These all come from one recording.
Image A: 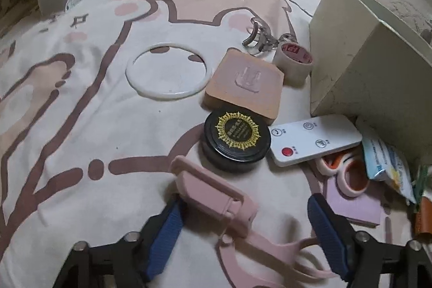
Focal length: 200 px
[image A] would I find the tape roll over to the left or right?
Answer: right
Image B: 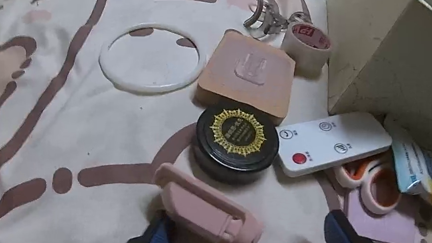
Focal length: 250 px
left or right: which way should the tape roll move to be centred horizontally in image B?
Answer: left
